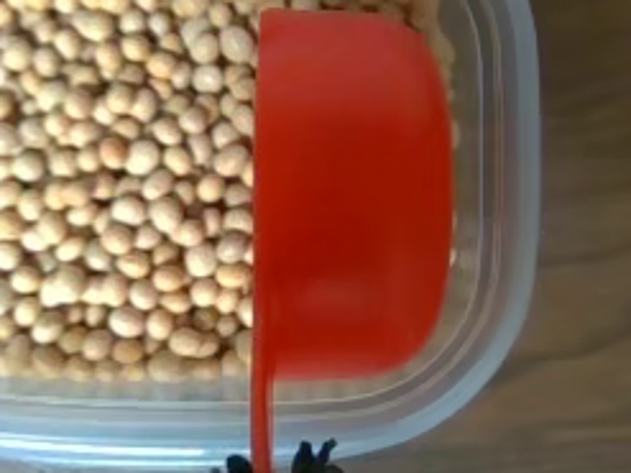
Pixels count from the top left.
[request] Find the distance between point column 187, row 164 and the camera. I need it in mm. Reply in plain English.
[reply] The camera is 179 mm from point column 187, row 164.
[request] Using depth, how far is point column 6, row 182 from point column 609, row 407, in mm? Reply in plain English.
[reply] Estimated: 171 mm.
[request] Does point column 568, row 39 or point column 499, row 170 sit farther from the camera? Reply in plain English.
[reply] The farther one is point column 568, row 39.
[request] For the log: distance between point column 604, row 412 and point column 568, row 39, in mm? Reply in plain English.
[reply] It's about 104 mm.
[request] i need the depth for point column 6, row 182
I need it in mm. Reply in plain English.
[reply] Looks like 174 mm.
[request] how about point column 609, row 407, is it farther than 390 mm from the camera
[reply] No
[request] Depth reading at point column 604, row 412, in mm? Reply in plain English.
[reply] It's about 236 mm away.
[request] What's the as-the-crow-flies distance from point column 164, row 147 to point column 187, row 164, in mm? Reply in plain English.
[reply] About 7 mm apart.
